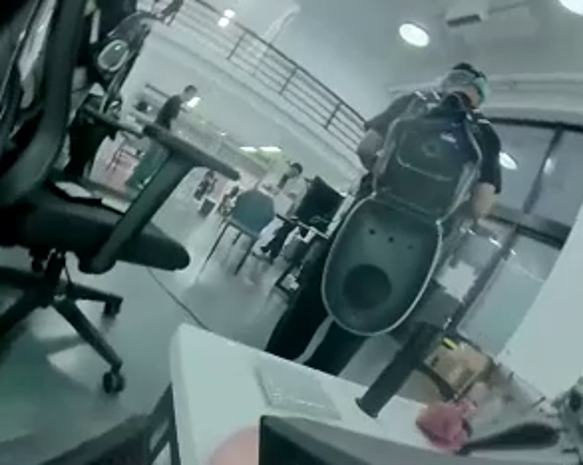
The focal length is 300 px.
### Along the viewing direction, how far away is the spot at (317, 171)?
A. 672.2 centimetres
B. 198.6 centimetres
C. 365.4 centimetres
A

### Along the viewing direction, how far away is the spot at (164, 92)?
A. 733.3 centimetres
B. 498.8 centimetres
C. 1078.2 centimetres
B

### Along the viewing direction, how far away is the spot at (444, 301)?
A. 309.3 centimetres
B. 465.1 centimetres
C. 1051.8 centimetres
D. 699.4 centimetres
B

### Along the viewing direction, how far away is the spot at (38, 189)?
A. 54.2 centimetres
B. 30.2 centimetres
A

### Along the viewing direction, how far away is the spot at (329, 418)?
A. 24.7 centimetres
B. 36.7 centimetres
B

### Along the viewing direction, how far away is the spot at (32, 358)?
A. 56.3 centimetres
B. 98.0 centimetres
A

